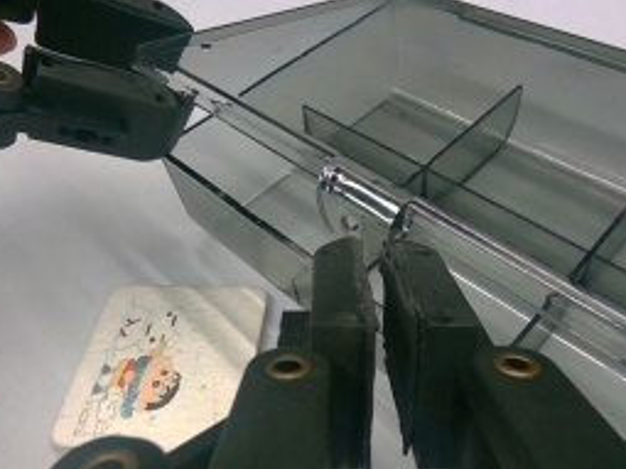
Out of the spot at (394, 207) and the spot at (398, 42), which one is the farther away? the spot at (398, 42)
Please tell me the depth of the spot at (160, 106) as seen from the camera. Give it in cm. 14.4 cm
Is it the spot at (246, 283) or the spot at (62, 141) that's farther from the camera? the spot at (246, 283)
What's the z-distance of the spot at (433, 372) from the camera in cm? 7.2 cm
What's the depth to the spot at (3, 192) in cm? 24.5 cm
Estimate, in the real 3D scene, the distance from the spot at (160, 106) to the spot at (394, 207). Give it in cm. 7.4 cm
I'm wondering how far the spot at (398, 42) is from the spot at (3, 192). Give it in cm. 19.0 cm
